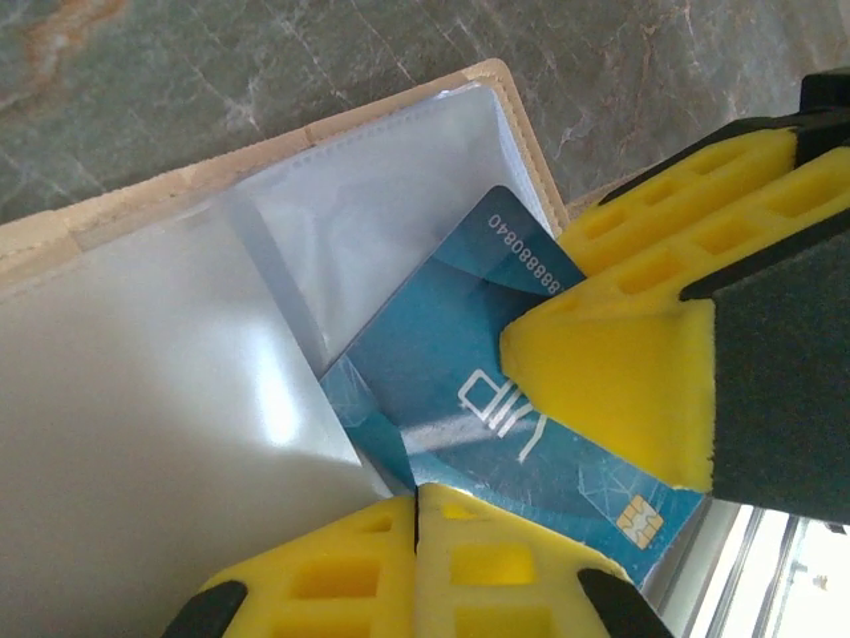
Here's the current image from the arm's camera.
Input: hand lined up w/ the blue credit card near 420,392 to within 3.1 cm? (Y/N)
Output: Y.
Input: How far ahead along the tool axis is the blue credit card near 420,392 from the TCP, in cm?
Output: 1.1 cm.
